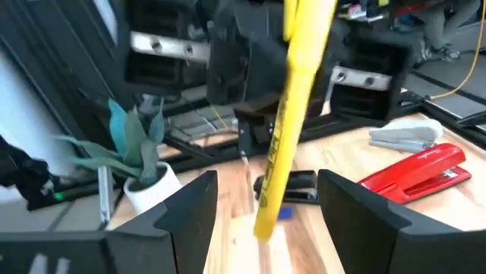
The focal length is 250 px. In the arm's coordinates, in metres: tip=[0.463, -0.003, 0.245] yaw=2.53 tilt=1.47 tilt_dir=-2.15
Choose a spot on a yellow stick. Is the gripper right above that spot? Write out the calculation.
Yellow stick: pixel (292, 107)
Where the gripper would land: (271, 179)
Offset right in the image ≈ 0.015 m
Offset up in the image ≈ 0.002 m
Image right, in the arm's axes = (cos(yaw), sin(yaw)) = (cos(2.53), sin(2.53)) = (-0.819, 0.574)
Image up, in the arm's axes = (-sin(yaw), cos(yaw)) = (-0.574, -0.819)
Move = offset right × image right + offset up × image up = 0.015 × (-0.819, 0.574) + 0.002 × (-0.574, -0.819) = (-0.013, 0.007) m
Goal = tip + move = (0.463, -0.003) + (-0.013, 0.007) = (0.450, 0.004) m
Length of the move = √((-0.013)² + 0.007²) = 0.015 m
Lined up (within 0.02 m)? 0.015 < 0.02, so yes
